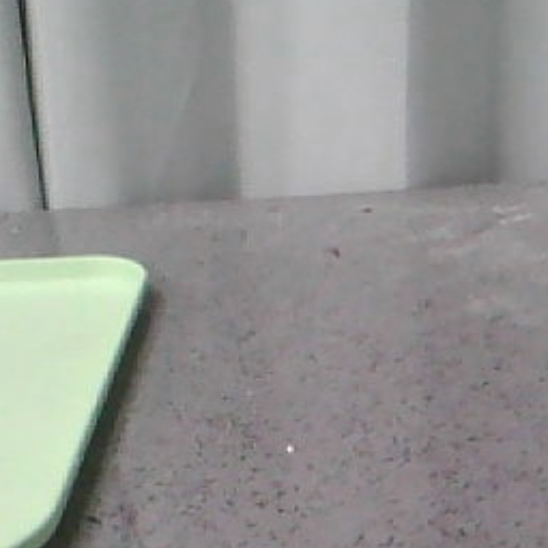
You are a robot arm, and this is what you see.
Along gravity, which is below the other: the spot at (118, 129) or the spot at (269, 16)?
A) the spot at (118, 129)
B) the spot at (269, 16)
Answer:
A)
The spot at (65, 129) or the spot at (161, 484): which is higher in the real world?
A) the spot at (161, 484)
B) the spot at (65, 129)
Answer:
B)
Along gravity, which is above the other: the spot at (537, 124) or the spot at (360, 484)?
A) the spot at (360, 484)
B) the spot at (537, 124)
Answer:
B)
